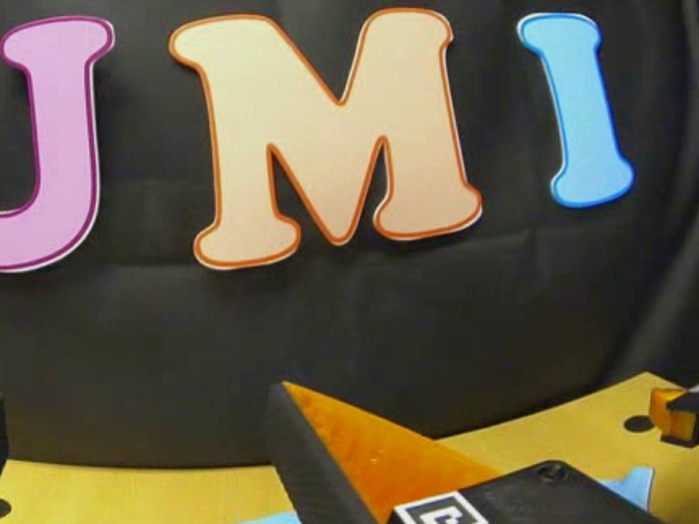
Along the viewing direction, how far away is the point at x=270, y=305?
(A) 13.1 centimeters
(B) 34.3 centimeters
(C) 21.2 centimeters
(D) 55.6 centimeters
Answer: D
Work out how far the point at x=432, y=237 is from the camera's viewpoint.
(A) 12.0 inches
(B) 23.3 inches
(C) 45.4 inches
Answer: B
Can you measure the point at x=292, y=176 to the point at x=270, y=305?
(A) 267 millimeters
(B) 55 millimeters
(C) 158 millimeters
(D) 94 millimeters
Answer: C
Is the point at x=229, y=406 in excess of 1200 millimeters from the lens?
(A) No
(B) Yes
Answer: A
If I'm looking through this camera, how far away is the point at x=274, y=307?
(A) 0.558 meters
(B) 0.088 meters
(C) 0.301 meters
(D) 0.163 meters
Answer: A
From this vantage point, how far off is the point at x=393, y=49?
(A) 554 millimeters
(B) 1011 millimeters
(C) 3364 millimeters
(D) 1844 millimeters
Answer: A
